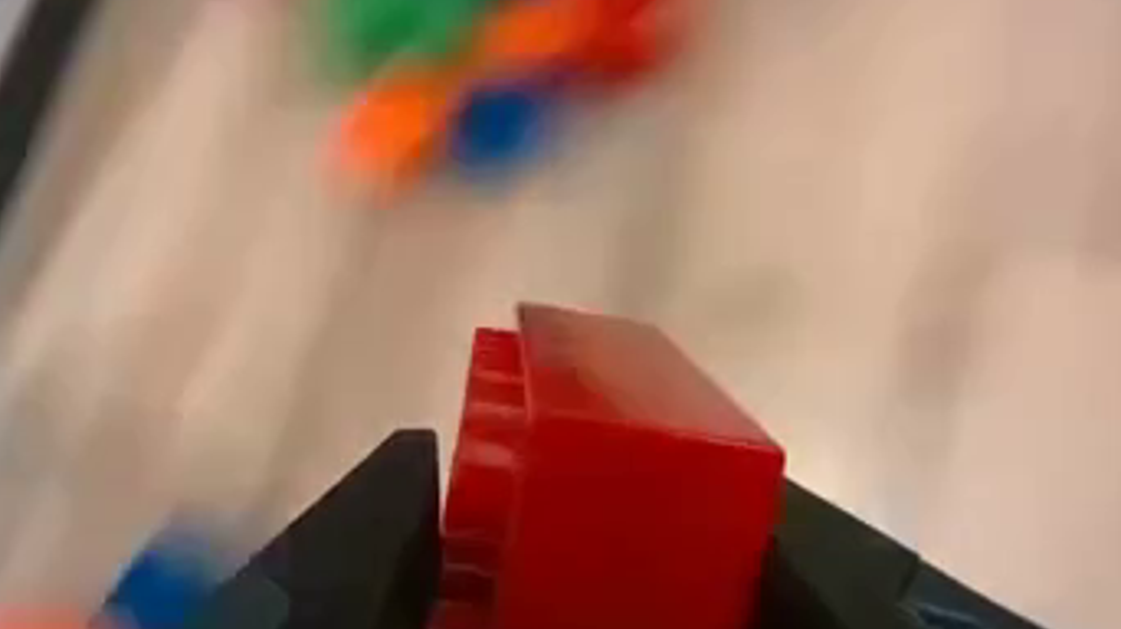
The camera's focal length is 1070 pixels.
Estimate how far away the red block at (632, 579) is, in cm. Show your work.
Real size ≈ 2.5 cm
Edge pixels: (441, 543), (754, 602)
Size in the image = sqrt((754 - 441)^2 + (602 - 543)^2) = 319 px
Distance from the camera = focal length * real size / size in the image = 1070 * 2.5 / 319 = 8.4 cm
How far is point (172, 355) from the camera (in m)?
0.392
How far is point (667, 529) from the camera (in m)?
0.078
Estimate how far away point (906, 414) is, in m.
0.365
